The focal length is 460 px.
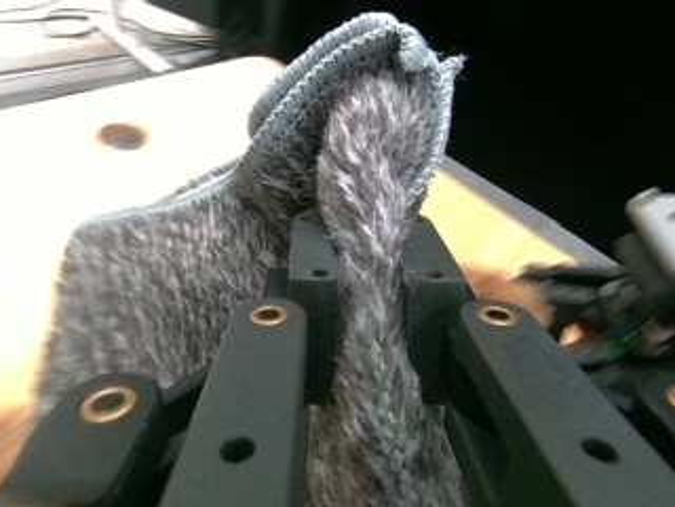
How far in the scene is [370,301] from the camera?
0.089 m

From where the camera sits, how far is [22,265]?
309mm

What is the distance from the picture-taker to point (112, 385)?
0.063 metres

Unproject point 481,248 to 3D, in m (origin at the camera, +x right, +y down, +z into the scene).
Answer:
(0.136, -0.005, 0.433)

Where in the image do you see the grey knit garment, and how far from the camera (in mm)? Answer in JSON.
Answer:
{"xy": [378, 243], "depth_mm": 94}

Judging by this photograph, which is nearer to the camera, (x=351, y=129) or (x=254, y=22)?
(x=351, y=129)

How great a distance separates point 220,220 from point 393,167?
0.056m

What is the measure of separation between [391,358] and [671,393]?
0.138 ft

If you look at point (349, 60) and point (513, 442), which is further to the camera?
point (349, 60)

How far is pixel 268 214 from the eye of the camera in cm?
12.9

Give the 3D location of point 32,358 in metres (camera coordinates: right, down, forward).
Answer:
(-0.181, 0.062, 0.267)

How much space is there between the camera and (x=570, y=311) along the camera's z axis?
9.92 inches

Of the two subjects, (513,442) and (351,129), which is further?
(351,129)

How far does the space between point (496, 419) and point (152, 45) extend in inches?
85.16

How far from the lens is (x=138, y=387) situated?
0.063m

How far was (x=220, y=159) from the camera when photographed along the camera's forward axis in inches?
17.23

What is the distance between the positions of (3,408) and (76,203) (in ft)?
0.558

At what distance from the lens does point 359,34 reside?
103 mm
